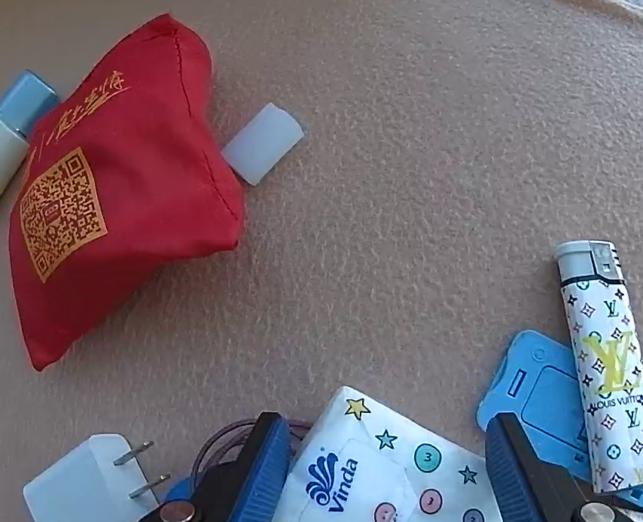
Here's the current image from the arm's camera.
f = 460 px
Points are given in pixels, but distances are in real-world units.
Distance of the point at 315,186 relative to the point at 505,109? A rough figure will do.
8 cm
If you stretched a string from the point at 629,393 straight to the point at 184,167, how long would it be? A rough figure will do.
16 cm
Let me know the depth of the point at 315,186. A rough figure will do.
17 cm
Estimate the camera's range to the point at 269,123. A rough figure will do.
17 cm
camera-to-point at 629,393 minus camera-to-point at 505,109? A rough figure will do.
-6 cm
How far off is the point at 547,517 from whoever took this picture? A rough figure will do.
7 cm
